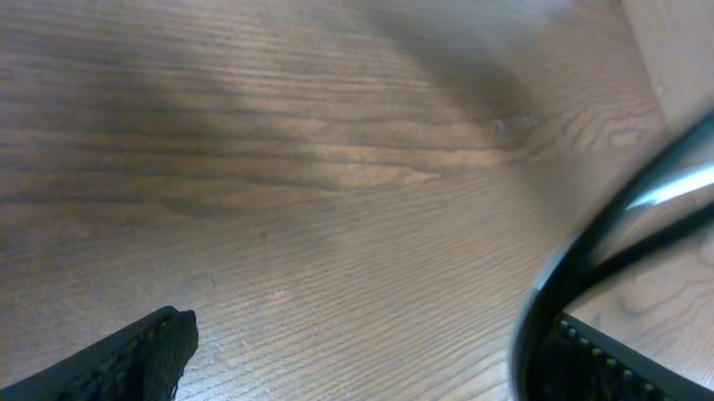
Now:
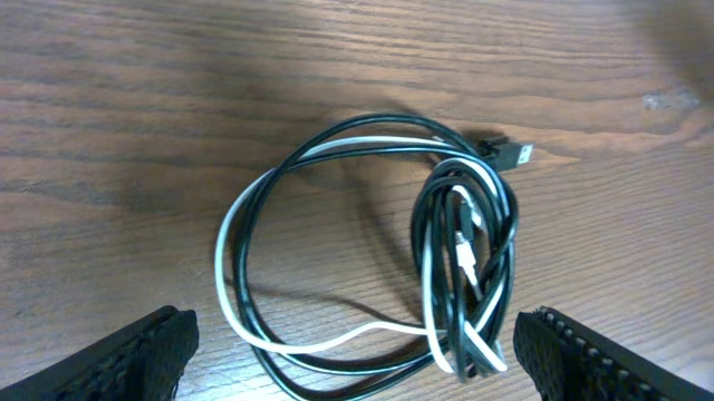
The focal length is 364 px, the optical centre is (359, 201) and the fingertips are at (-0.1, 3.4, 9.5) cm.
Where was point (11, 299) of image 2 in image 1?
out of view
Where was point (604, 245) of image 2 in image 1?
[466, 248]
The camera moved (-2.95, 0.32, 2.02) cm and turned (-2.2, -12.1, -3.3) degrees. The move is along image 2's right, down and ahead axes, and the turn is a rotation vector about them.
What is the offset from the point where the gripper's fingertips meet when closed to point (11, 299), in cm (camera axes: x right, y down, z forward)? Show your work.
In image 1: out of view, so can't triangulate
Depth ≈ 13.9 cm
Right of the camera ≈ -13.5 cm
Down from the camera ≈ 3.8 cm
From the fingertips = (right, down, depth) - fingertips = (-13.5, 3.8, 13.9) - (-0.1, 3.4, 9.5) = (-13.4, 0.4, 4.4) cm
Would the fingertips close on that exact spot? no
